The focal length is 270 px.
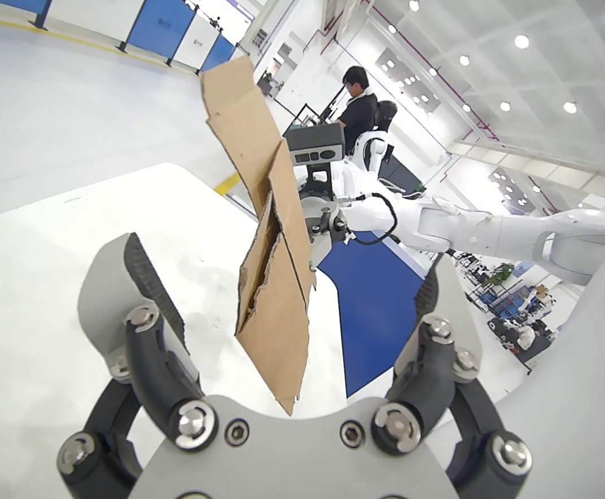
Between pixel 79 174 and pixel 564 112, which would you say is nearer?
pixel 79 174

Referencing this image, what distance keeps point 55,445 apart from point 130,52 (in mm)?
5346

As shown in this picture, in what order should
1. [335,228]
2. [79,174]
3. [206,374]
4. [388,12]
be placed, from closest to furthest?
[335,228] → [206,374] → [79,174] → [388,12]

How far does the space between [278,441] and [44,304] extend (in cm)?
35.8

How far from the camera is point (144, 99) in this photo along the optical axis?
2.833m

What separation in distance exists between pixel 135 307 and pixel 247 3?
24.646 ft

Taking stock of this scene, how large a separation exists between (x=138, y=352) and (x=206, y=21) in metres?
6.055

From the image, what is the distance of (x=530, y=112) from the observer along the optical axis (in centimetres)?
521.9

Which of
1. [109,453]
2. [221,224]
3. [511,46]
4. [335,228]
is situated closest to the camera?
[109,453]

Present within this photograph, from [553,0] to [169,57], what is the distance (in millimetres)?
5623

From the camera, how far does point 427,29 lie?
5.407 metres

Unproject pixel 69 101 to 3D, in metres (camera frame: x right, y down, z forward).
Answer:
(-1.741, -1.107, 1.850)

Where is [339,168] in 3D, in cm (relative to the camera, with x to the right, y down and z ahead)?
(5.9, -12.9, 43.2)

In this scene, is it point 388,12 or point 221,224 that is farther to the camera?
point 388,12

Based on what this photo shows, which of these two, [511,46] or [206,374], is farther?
[511,46]

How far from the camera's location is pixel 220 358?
388 mm

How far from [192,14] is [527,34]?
17.143ft

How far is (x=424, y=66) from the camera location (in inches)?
246.85

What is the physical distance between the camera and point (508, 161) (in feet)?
19.532

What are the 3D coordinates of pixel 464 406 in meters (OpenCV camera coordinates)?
(0.046, 0.044, 0.077)

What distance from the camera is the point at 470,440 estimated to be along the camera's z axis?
71 millimetres

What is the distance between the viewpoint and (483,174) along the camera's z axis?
6.495 meters

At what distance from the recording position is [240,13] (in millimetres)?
5257
